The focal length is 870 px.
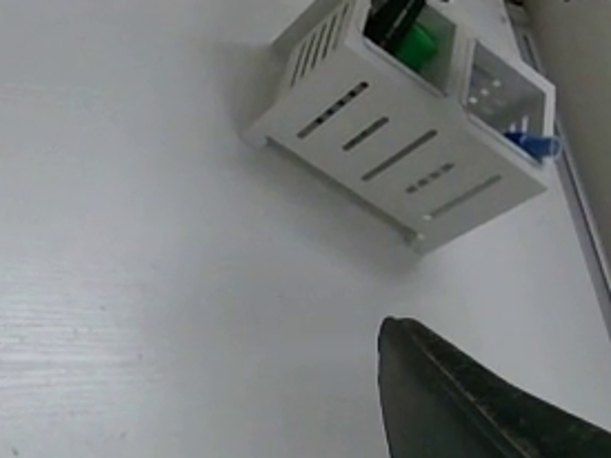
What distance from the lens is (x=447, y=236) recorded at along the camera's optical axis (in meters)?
0.699

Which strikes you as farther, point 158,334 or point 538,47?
point 538,47

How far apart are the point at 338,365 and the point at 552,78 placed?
0.513m

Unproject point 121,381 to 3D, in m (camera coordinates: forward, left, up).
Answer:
(0.522, 0.113, -0.093)

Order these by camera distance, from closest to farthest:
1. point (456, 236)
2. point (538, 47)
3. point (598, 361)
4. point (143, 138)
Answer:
point (143, 138) → point (456, 236) → point (598, 361) → point (538, 47)

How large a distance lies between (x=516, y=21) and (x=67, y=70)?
23.08 inches

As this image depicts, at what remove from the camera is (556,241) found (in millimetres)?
845

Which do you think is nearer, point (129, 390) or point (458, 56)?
point (129, 390)

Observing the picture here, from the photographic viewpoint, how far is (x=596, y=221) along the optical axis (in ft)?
3.077

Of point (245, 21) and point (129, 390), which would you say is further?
point (245, 21)

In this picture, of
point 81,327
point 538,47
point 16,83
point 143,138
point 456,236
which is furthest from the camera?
point 538,47

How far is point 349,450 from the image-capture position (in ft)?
1.986

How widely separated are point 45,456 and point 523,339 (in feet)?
1.433

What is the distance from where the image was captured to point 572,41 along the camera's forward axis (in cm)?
97.4

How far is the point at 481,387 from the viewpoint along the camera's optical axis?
0.357 feet

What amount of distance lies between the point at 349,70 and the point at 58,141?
0.649 ft

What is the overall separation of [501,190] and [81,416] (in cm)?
33.8

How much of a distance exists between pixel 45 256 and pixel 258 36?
0.284 m

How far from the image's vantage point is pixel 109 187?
0.571 m

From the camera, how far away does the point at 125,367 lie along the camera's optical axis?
0.527 meters

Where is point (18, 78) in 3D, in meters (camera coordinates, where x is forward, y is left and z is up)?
(0.562, 0.190, 0.100)

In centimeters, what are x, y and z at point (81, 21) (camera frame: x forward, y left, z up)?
(61.1, 16.1, 14.9)

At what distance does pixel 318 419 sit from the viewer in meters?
0.600
